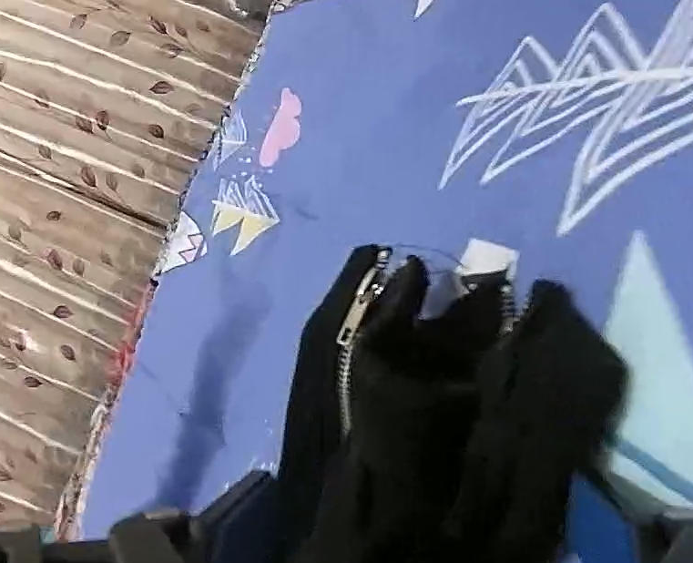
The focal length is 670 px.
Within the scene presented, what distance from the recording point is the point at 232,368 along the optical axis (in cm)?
54.1

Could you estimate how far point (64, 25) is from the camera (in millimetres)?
1163

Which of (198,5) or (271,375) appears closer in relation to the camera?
(271,375)

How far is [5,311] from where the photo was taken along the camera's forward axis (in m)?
1.317

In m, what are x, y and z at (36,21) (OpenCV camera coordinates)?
(-0.603, -0.503, 1.151)

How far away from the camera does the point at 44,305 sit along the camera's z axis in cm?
133.0

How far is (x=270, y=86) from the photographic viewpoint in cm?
55.1

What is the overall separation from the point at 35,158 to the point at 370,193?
1062mm

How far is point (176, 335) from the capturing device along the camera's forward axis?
603 mm

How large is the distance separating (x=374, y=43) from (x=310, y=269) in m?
0.161

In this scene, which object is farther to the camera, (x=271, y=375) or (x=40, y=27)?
(x=40, y=27)

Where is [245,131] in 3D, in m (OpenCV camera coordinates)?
(-0.087, -0.127, 0.568)

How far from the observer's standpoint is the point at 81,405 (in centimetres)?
140.1

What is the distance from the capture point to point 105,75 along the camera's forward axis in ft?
3.976

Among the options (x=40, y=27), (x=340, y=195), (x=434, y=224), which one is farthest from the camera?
(x=40, y=27)

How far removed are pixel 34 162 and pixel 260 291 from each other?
946mm

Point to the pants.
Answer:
[433, 394]

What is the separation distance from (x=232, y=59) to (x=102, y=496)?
2.868 ft
